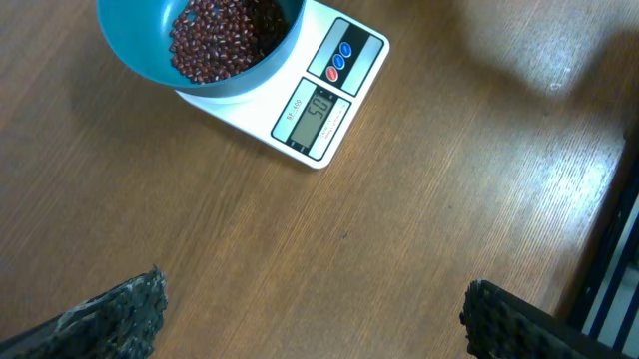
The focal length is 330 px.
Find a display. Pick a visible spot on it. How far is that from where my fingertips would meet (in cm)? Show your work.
Where the fingertips would meet: pixel (317, 294), depth ~ 9.5 cm
Display: pixel (318, 109), depth ~ 31.7 cm
Ahead = object depth - fingertip depth = 31.7 - 9.5 = 22.2 cm
Right of the fingertips ~ -0.1 cm
Down from the fingertips ~ -10.3 cm
Total distance = sqrt(ahead**2 + right**2 + down**2) = sqrt(22.2**2 + (-0.1)**2 + (-10.3)**2) = 24.5 cm
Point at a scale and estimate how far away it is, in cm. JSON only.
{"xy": [296, 113], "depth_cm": 31.5}
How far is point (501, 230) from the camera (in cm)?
30.8
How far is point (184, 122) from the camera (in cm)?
34.1
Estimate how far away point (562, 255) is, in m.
0.30
